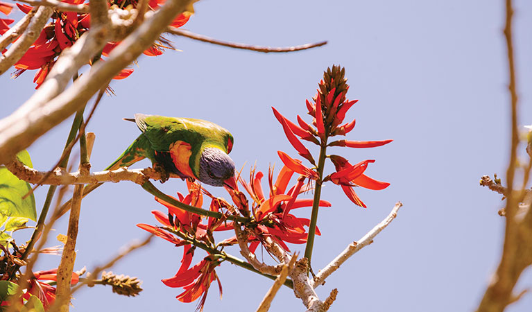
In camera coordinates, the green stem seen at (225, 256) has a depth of 0.780 m.
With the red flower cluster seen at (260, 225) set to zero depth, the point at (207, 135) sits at 0.243 m.
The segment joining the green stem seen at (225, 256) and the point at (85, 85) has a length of 0.373 m.
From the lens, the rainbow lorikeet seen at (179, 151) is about 1.011 m away.
